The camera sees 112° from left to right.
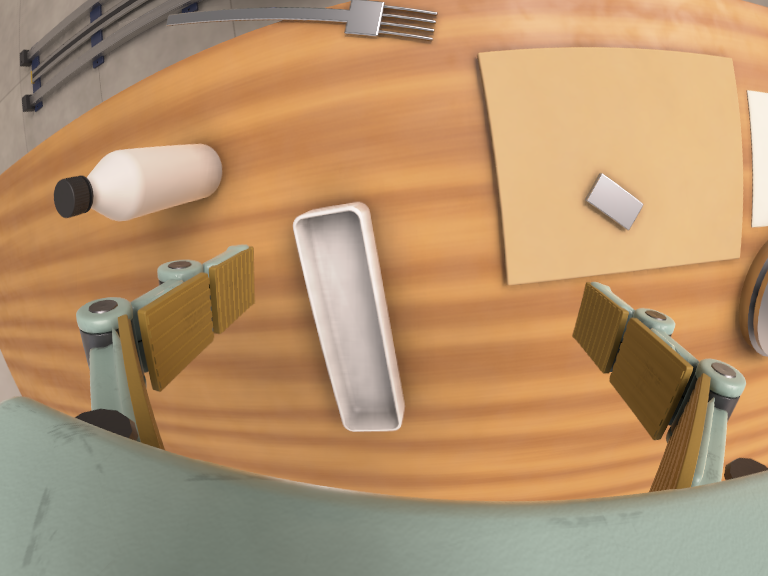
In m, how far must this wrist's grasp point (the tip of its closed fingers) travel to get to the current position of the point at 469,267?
0.152

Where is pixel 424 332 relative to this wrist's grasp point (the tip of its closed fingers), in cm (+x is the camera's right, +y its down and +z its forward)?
(2.0, 4.0, 16.8)

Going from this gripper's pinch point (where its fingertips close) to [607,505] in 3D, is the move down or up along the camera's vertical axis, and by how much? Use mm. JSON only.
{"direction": "down", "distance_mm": 18}

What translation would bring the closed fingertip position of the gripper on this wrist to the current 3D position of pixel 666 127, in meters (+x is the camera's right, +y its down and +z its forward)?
(0.227, -0.141, 0.058)

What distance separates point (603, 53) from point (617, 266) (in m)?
0.187

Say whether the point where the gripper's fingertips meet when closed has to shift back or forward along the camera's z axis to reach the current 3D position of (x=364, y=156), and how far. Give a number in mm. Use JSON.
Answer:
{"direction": "forward", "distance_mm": 120}

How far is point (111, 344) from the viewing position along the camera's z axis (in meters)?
0.103

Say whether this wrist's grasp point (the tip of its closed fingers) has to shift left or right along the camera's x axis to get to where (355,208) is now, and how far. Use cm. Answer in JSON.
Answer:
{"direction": "left", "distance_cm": 4.0}

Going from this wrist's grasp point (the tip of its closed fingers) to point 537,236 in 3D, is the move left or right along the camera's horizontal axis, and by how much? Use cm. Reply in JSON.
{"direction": "right", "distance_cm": 11.2}

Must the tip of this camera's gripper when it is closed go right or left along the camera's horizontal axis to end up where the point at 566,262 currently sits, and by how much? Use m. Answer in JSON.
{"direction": "right", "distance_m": 0.141}

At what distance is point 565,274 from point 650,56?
0.702ft

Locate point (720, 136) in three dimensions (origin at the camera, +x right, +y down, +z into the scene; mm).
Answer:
(310, -140, 247)

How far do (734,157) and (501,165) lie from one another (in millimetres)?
242

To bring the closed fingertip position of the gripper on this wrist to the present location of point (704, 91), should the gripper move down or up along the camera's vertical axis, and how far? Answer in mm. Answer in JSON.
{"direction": "up", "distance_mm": 179}

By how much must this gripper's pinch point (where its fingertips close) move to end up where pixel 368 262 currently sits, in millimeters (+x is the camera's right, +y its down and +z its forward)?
(-31, -23, 115)

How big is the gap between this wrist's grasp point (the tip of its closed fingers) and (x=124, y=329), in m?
0.139

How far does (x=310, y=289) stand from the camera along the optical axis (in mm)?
332

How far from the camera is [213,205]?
35.5cm

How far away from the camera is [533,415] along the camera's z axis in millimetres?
382

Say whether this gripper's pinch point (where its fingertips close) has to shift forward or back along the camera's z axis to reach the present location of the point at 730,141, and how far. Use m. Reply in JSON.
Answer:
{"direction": "forward", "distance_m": 0.046}
